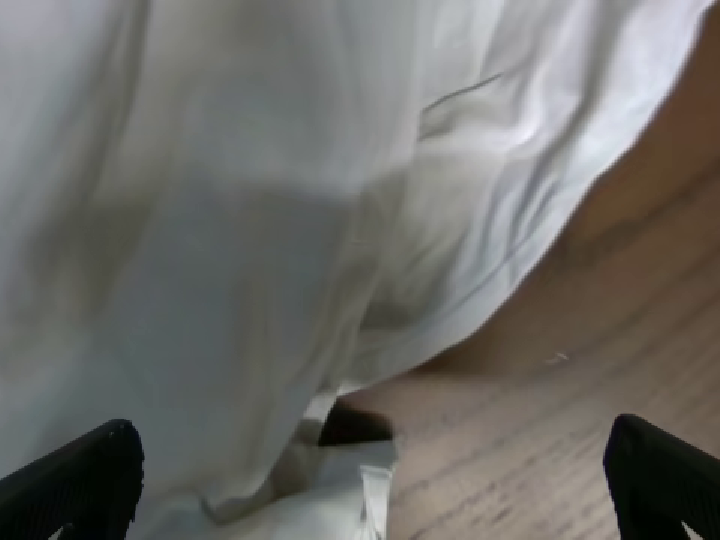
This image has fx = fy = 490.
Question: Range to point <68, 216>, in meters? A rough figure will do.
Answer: about 0.17 meters

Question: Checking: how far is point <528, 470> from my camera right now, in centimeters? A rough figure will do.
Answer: about 16 centimeters

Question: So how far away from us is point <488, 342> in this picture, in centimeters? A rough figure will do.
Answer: about 16 centimeters

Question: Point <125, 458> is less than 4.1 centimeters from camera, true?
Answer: no

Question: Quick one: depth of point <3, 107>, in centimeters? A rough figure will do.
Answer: about 18 centimeters

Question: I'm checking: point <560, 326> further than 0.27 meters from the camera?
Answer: no

